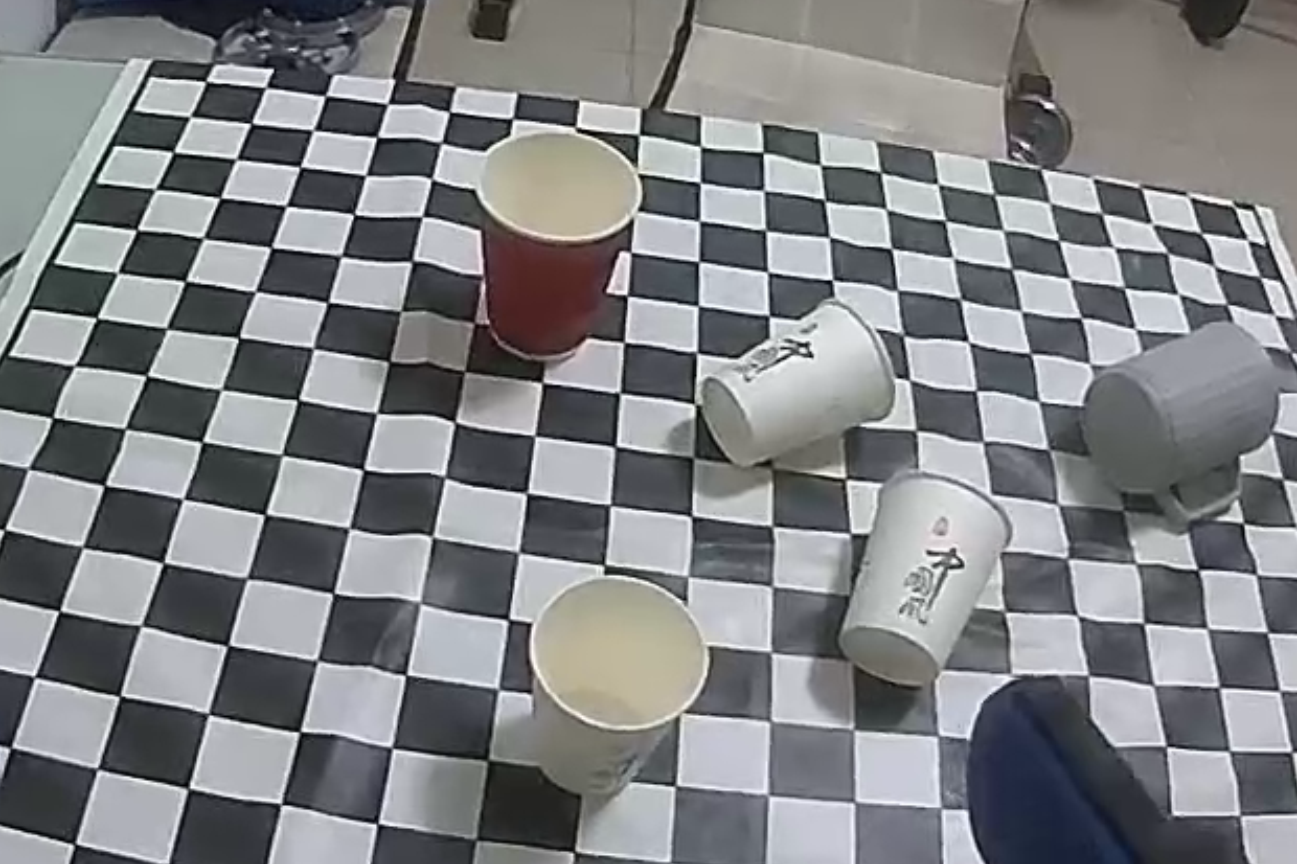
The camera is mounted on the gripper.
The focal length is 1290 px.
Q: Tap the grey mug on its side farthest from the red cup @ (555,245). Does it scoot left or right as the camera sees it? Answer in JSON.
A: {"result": "left"}
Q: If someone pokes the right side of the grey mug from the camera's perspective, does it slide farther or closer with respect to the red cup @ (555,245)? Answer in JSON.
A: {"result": "closer"}
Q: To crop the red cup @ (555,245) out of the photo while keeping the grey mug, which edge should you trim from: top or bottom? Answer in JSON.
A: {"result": "top"}
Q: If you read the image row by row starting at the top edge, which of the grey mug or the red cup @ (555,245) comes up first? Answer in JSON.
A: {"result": "the red cup"}
